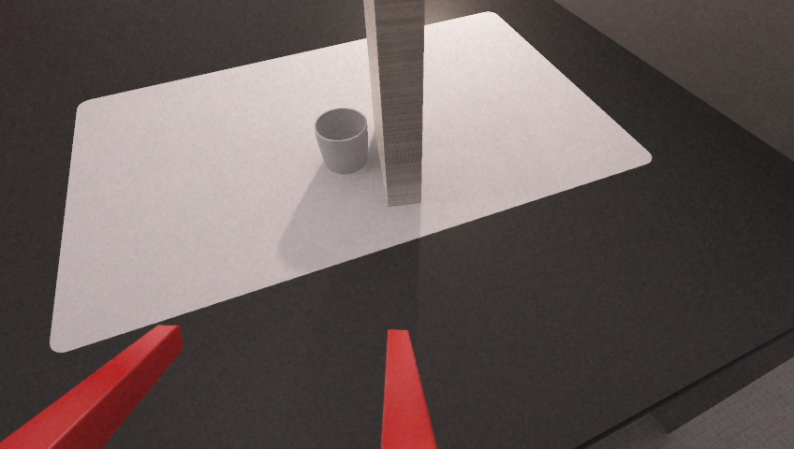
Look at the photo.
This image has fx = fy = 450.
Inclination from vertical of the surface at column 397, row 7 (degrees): 0°
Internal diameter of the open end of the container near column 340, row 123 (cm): 5.6 centimeters
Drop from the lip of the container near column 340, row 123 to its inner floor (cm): 5.2 centimeters
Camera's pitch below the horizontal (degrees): 51°
